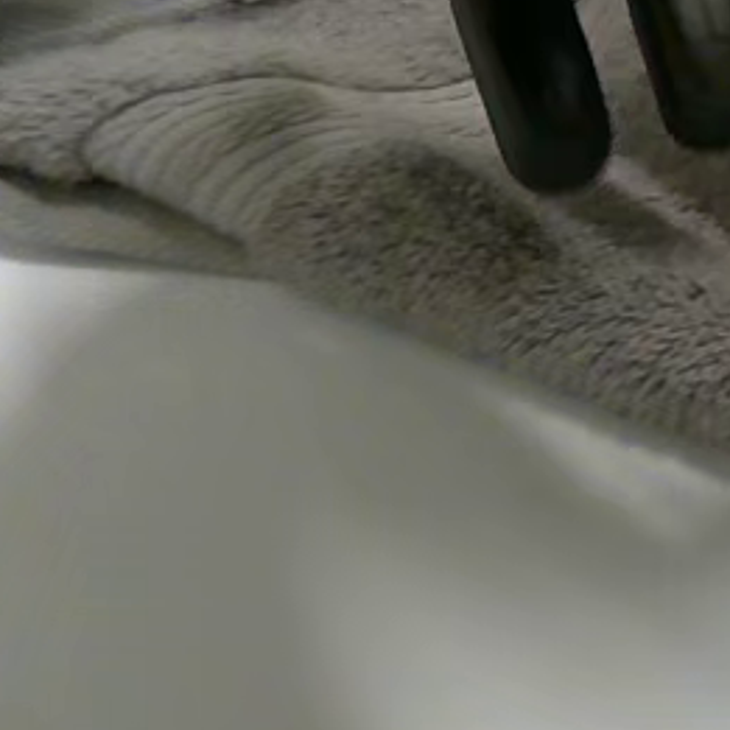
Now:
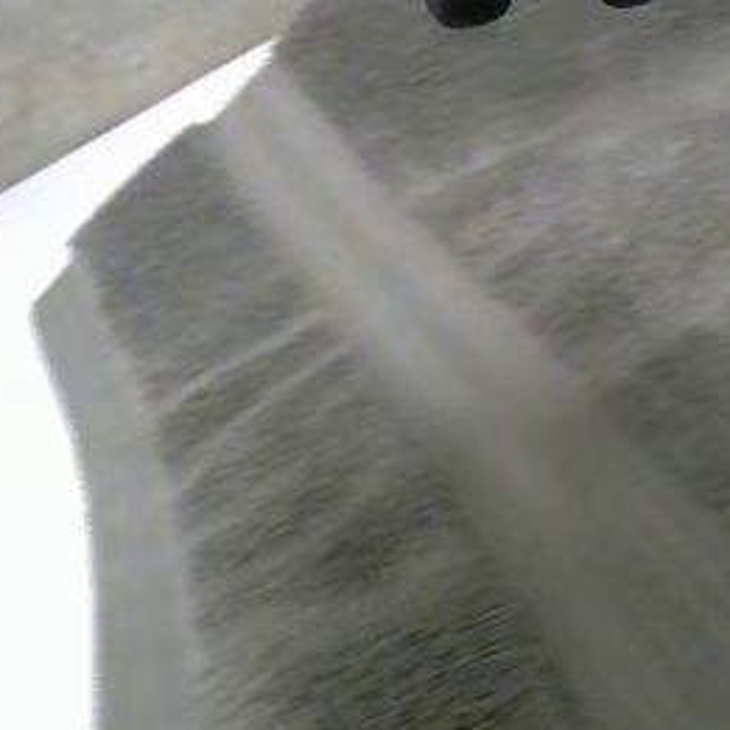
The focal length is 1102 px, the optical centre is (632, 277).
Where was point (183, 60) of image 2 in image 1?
out of view
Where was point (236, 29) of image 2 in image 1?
out of view
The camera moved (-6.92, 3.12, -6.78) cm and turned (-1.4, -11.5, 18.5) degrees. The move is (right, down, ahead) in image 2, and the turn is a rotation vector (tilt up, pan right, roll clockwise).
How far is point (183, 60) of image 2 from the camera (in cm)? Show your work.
Same point in image 1: out of view, so can't triangulate
Estimated depth ~ 67.2 cm
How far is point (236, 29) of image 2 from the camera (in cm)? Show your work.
Same point in image 1: out of view, so can't triangulate
Estimated depth ~ 68.5 cm
